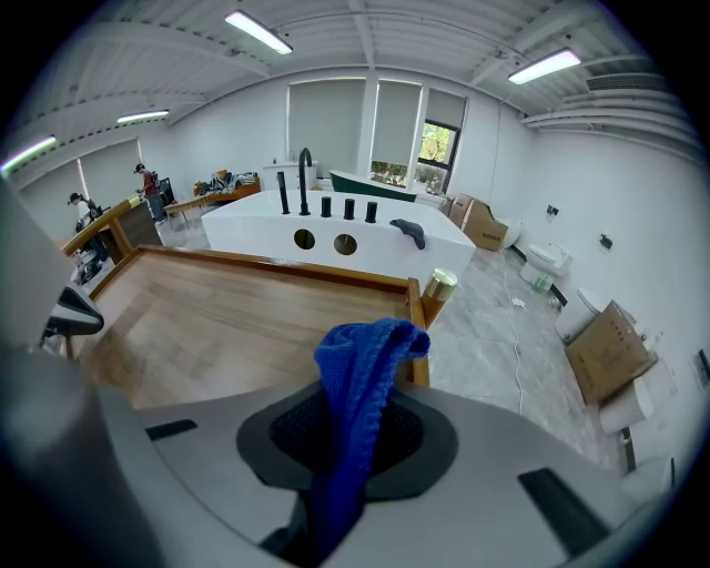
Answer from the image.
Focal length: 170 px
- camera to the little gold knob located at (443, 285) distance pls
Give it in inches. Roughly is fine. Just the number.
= 5
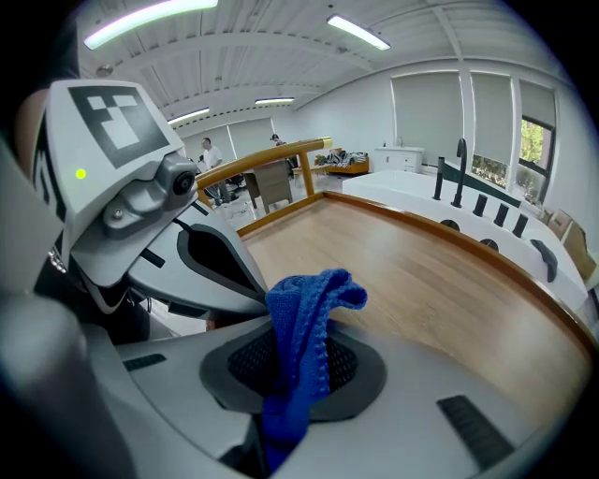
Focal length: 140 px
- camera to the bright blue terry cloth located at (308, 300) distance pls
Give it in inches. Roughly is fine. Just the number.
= 3
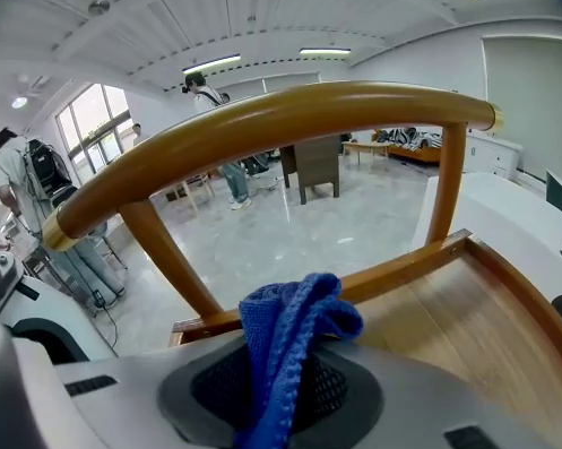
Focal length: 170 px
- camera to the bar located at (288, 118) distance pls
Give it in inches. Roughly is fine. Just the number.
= 3
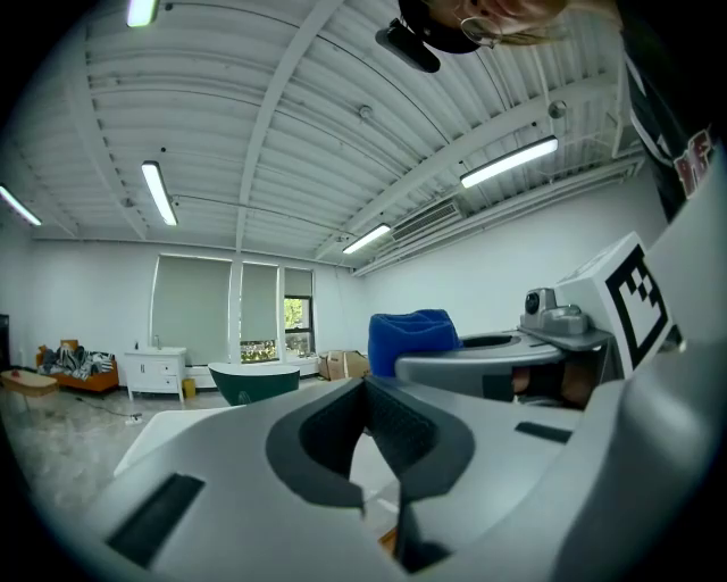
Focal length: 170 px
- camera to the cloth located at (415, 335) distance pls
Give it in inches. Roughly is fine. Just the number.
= 4
